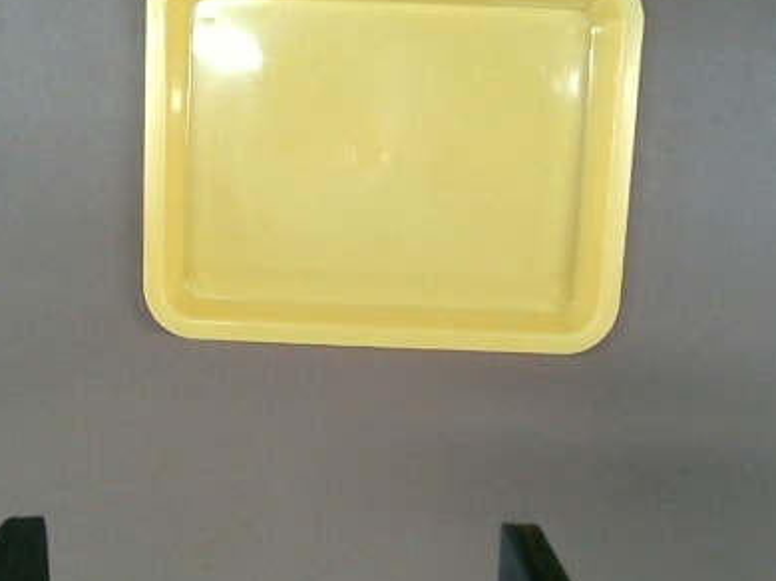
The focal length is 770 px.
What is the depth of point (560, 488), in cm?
58.3
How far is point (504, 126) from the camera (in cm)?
55.3
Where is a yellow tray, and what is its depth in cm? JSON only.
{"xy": [390, 138], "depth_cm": 55.5}
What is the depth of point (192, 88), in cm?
55.1
